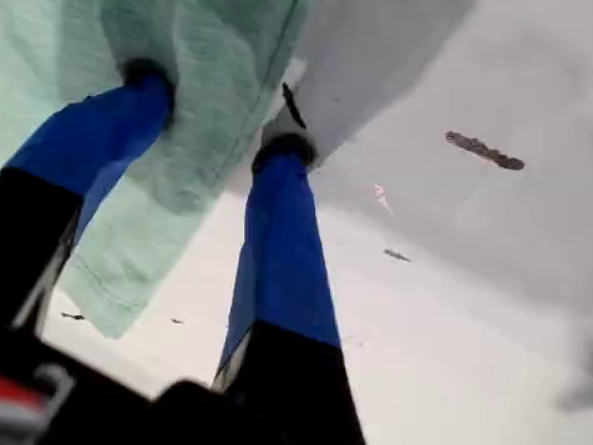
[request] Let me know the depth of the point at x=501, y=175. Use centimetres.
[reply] 13.4 cm
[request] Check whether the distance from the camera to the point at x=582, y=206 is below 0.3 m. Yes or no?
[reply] yes
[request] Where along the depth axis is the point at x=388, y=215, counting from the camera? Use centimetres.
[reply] 15.1 cm
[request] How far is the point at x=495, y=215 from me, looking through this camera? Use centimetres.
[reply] 14.1 cm
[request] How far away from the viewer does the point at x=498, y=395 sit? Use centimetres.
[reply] 17.8 cm
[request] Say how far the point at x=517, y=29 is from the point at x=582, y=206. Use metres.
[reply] 0.043 m
